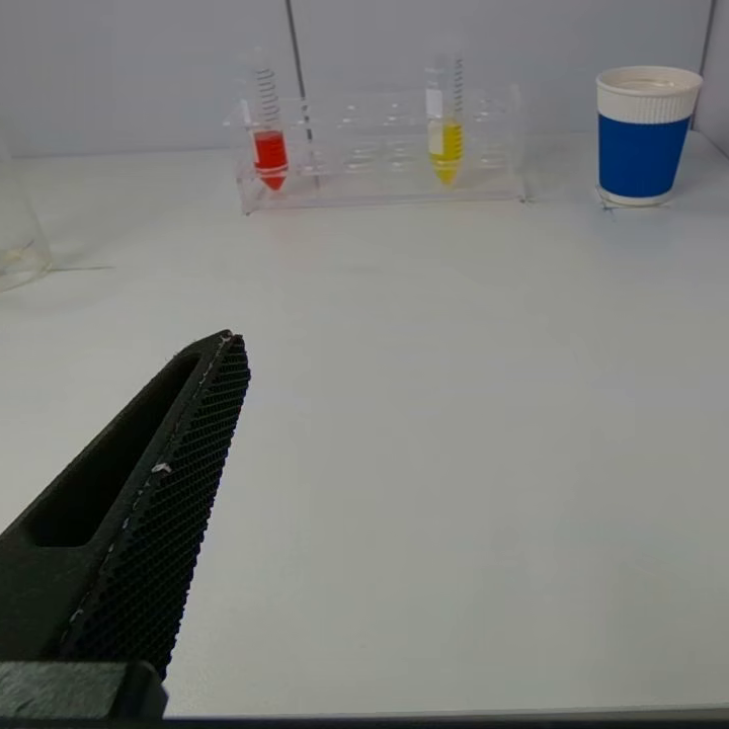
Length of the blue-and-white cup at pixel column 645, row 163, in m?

0.110

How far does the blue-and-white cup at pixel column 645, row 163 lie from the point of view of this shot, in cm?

50.1

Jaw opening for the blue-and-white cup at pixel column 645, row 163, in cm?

6.4

